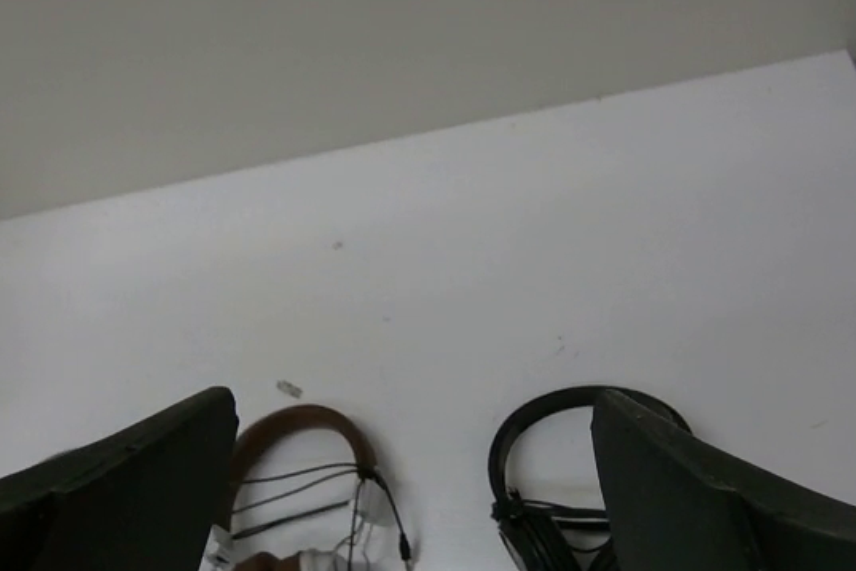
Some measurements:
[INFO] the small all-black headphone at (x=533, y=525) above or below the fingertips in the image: Below
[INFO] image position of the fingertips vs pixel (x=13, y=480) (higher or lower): Higher
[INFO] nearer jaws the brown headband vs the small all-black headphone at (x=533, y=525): The small all-black headphone
